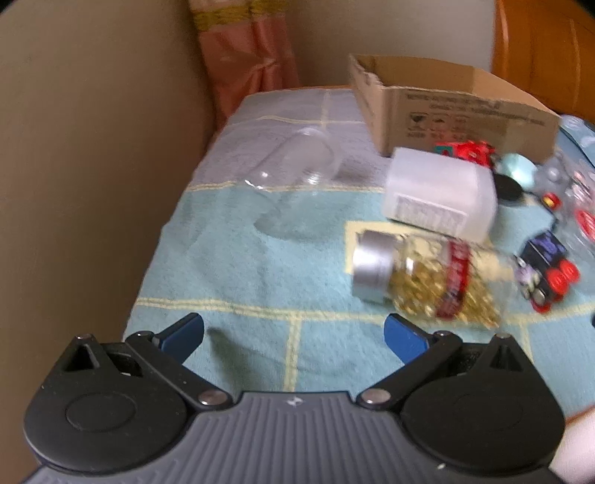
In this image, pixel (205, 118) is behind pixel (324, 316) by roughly 504 mm.
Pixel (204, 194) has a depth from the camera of 252 mm.
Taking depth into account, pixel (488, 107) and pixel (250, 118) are 310 mm apart.
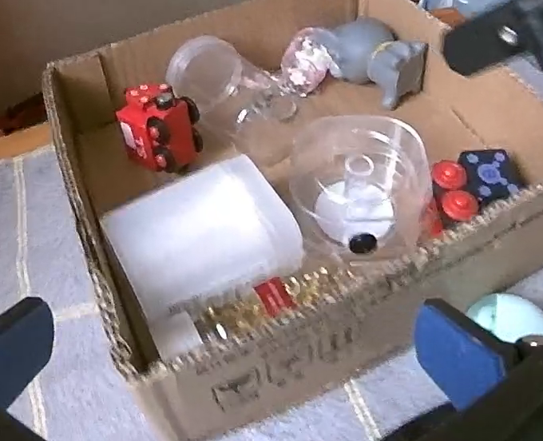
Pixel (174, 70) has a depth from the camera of 381 mm.
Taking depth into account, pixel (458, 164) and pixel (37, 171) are 280 mm apart.
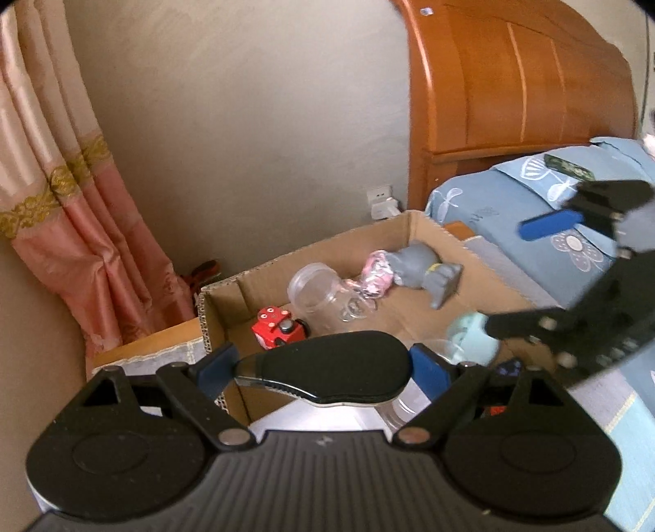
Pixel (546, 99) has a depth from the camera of 657 mm.
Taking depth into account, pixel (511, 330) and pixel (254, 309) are 245 mm apart.
